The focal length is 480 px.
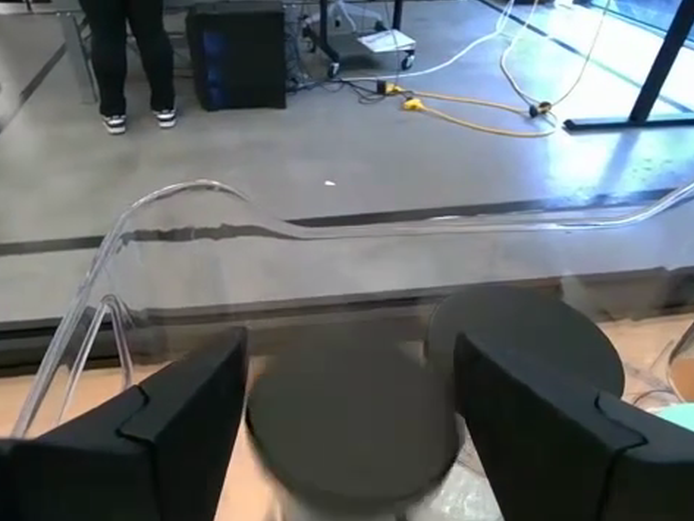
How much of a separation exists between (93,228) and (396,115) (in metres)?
1.625

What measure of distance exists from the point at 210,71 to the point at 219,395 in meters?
2.583

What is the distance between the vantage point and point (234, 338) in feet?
0.319

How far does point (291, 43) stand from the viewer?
250.7 centimetres

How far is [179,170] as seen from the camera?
6.567 ft

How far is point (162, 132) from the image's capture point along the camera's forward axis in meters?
2.268

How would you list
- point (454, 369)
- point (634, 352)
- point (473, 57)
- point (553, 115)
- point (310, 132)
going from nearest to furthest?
point (454, 369) → point (634, 352) → point (310, 132) → point (553, 115) → point (473, 57)

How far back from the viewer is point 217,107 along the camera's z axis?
2499 mm

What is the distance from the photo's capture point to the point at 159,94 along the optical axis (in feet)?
7.261

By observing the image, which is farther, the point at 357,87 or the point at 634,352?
the point at 357,87

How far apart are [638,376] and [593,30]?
4316 mm

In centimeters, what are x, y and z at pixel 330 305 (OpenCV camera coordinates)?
(-0.9, 2.5, 26.2)

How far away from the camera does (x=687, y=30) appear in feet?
7.552

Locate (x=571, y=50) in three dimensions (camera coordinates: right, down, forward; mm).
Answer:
(1566, -1473, 3477)

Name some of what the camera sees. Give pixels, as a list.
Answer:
- dark-capped cylinder (348, 416)

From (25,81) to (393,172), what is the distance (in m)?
2.337

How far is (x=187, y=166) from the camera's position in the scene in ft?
6.685

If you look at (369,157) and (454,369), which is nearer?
(454,369)
